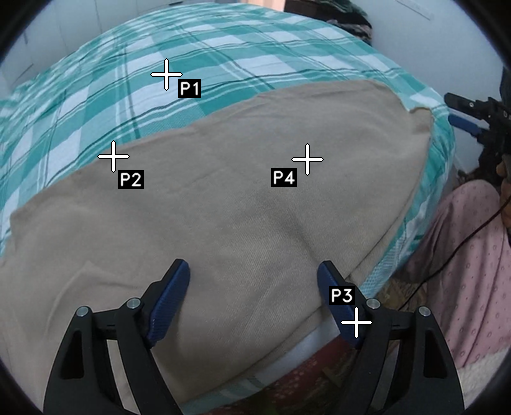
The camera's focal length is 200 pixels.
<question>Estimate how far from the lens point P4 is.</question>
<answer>Roughly 6 in.</answer>
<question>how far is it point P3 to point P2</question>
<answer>Roughly 9 in.</answer>
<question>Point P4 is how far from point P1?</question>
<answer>Roughly 11 in.</answer>
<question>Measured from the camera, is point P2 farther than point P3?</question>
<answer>Yes.</answer>
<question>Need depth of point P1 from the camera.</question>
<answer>Roughly 10 in.</answer>
